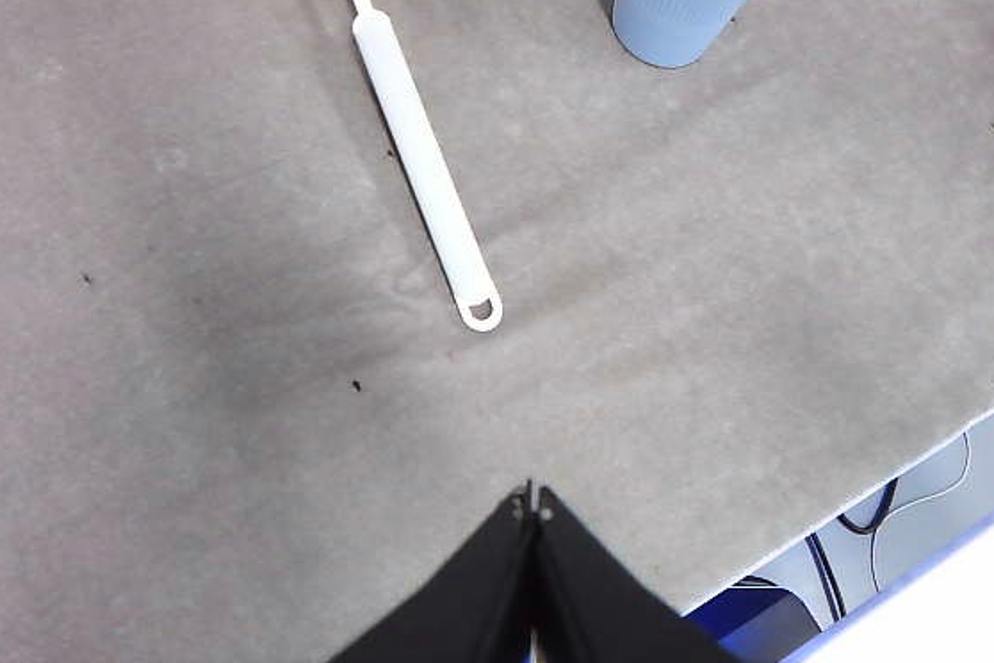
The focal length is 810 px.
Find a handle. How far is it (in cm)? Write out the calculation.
Pixel: (472, 287)
Edges: (362, 8), (489, 329)
Apparent span = sqrt((489 - 362)^2 + (329 - 8)^2) = 345 px
True span ≈ 17.2 cm
Distance from the camera = focal length * true span / apparent span = 810 * 17.2 / 345 = 40.4 cm
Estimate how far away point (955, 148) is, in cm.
45.5
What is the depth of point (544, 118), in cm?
41.4
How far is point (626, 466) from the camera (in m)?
0.356
